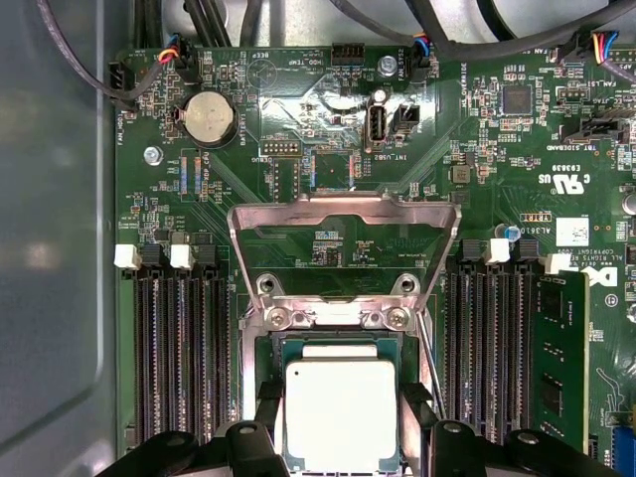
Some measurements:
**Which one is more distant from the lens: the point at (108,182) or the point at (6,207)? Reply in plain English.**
The point at (108,182) is the farther one.

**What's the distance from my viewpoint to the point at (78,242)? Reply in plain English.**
Its depth is about 5.6 inches.

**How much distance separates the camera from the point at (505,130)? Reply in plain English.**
The camera is 6.1 inches from the point at (505,130).

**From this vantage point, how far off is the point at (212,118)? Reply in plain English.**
It's about 6.0 inches away.

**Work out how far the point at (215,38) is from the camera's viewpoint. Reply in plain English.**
The camera is 6.7 inches from the point at (215,38).

